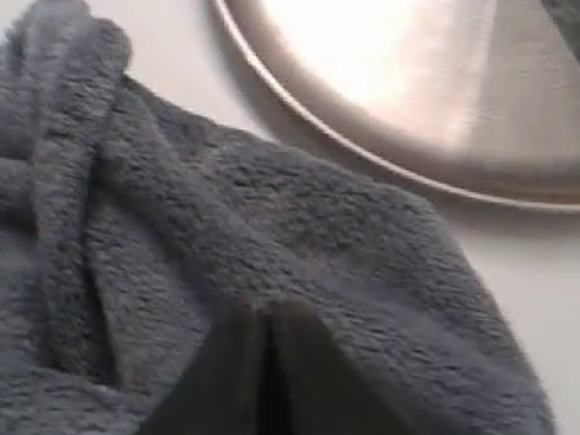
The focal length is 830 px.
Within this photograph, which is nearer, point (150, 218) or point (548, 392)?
point (150, 218)

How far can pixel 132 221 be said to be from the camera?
0.22 meters

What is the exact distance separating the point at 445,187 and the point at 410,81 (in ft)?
0.17

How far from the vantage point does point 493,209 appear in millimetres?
313

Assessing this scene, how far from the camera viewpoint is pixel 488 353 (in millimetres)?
204

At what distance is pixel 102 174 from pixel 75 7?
0.190 feet

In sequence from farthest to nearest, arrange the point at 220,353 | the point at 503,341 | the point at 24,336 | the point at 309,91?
the point at 309,91, the point at 24,336, the point at 503,341, the point at 220,353

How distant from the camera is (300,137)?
12.65 inches

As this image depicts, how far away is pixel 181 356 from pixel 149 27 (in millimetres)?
178

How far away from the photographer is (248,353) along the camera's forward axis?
10.0 centimetres

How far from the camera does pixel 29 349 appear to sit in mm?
232

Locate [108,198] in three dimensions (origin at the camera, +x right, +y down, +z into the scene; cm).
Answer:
(-4.9, -0.5, 22.5)

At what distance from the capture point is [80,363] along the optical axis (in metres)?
0.22

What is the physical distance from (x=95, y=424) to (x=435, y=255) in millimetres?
91

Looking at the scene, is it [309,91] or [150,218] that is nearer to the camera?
[150,218]

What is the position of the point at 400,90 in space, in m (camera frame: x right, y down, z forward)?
(0.044, -0.050, 0.328)

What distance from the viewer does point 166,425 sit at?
0.08m

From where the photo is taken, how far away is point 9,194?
0.844ft

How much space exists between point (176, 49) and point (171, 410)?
26.4 cm

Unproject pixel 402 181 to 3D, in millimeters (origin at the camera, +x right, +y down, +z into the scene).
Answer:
(42, -14, 314)

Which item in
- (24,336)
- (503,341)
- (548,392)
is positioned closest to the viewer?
(503,341)

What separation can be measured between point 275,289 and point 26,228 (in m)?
0.11

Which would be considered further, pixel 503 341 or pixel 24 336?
pixel 24 336
